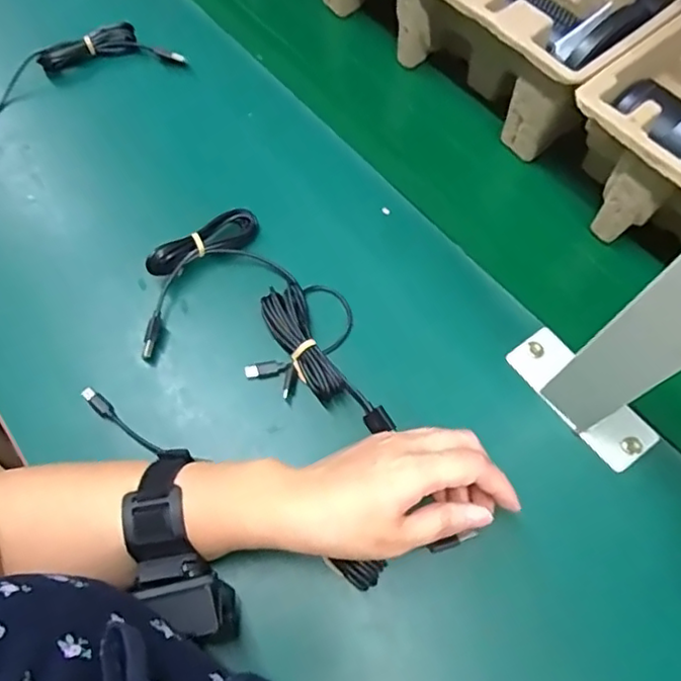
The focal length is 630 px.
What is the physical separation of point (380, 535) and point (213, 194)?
0.329m

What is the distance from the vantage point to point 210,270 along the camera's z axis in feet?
1.588

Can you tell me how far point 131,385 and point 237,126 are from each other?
23.7 cm

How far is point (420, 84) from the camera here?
1.953 ft

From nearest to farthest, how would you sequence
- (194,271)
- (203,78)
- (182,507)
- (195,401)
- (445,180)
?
(182,507)
(195,401)
(194,271)
(203,78)
(445,180)

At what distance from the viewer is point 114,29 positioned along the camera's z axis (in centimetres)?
53.1

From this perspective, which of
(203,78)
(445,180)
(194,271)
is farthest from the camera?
(445,180)

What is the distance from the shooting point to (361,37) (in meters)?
0.592

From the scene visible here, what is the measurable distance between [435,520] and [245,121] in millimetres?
353

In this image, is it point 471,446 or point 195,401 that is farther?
point 195,401

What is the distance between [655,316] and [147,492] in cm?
27.7

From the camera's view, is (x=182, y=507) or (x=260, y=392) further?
(x=260, y=392)

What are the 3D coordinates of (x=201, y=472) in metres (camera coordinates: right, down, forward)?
(-0.082, 0.077, 0.367)

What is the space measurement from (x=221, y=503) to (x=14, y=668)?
141 millimetres

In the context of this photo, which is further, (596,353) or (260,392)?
(260,392)

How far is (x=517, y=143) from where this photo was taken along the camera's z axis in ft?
1.712

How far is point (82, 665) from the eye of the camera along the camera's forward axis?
24.7 cm

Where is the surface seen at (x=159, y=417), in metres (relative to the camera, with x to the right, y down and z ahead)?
(-0.128, 0.054, 0.435)

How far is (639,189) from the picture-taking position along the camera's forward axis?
444 mm

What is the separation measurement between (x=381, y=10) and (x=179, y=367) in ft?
1.228

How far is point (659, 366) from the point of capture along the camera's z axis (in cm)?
34.3

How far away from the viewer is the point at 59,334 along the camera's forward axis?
1.871 feet

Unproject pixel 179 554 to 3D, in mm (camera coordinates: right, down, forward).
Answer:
(-93, 121, 358)
